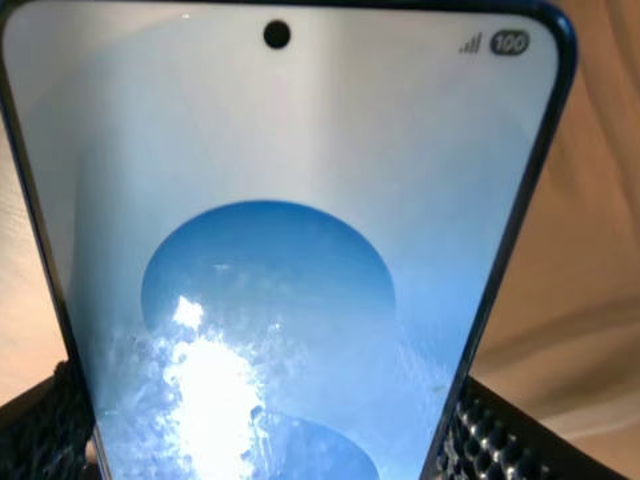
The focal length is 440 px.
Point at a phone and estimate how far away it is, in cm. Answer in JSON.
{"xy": [279, 152], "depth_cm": 6.7}
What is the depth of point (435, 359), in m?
0.084
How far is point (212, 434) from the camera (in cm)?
9.3
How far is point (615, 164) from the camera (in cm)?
18.0
